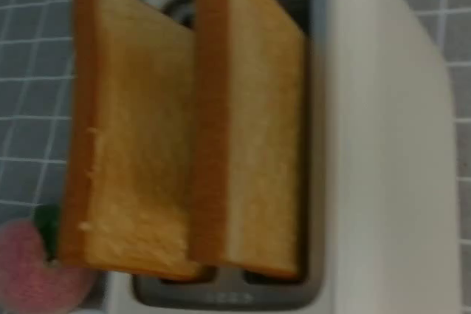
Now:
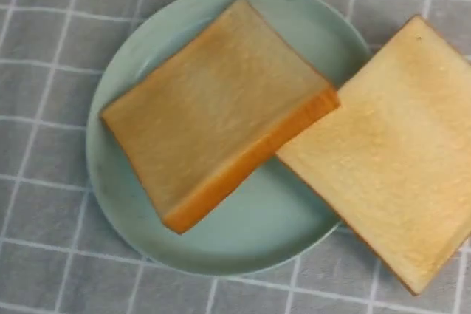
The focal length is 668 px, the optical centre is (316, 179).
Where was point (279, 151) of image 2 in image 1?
out of view
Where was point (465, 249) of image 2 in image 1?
out of view
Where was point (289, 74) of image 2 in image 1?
out of view
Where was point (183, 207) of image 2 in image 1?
out of view
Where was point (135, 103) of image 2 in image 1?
out of view
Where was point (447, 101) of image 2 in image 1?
out of view
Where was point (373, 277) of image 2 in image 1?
out of view
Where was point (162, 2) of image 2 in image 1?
out of view
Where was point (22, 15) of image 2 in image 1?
out of view
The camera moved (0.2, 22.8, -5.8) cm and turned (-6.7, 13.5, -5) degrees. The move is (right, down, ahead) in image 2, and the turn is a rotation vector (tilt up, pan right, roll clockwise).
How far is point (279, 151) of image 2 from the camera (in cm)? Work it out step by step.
In image 1: out of view, so can't triangulate
Estimated depth ≈ 37.2 cm
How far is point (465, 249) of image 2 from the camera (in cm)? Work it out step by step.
In image 1: out of view, so can't triangulate
Estimated depth ≈ 38.9 cm
